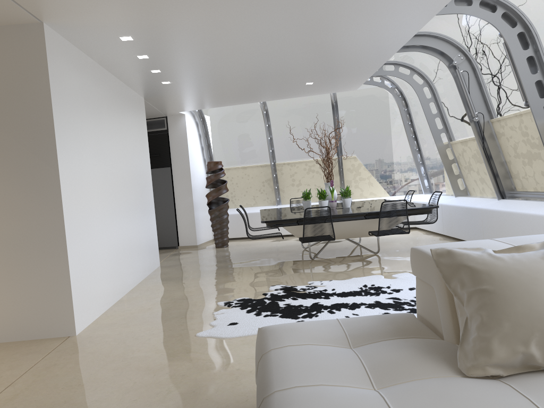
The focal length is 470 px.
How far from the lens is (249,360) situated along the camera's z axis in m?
3.41

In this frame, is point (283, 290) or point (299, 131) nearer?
point (283, 290)

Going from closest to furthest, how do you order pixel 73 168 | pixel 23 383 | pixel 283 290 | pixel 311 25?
pixel 23 383 → pixel 73 168 → pixel 311 25 → pixel 283 290

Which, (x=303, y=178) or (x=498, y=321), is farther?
(x=303, y=178)

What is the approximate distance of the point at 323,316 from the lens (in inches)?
170

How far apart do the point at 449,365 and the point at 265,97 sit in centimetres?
761

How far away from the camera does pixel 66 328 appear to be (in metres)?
4.41

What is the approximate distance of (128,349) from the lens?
3.90 m

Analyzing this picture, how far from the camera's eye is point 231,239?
11.3 meters

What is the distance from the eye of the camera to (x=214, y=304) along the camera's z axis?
17.0ft

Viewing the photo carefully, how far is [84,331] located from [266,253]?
438 cm

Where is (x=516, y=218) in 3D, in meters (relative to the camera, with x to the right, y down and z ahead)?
(3.20, 0.19, 6.16)

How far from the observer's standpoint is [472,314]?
1885mm

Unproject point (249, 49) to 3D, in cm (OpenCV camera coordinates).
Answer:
(-27, -187, 569)

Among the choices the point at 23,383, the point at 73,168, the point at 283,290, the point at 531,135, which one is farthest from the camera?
the point at 531,135

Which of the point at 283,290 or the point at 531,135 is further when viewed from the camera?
the point at 531,135

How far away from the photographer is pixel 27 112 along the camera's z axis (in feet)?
14.2

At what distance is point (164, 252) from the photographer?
9923 mm

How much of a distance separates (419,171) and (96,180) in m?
7.22

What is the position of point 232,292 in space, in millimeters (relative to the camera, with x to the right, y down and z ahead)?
(-469, 1062, 5659)

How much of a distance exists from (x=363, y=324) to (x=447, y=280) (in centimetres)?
61

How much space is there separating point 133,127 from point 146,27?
2.74 m

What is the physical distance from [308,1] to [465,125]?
4634 mm
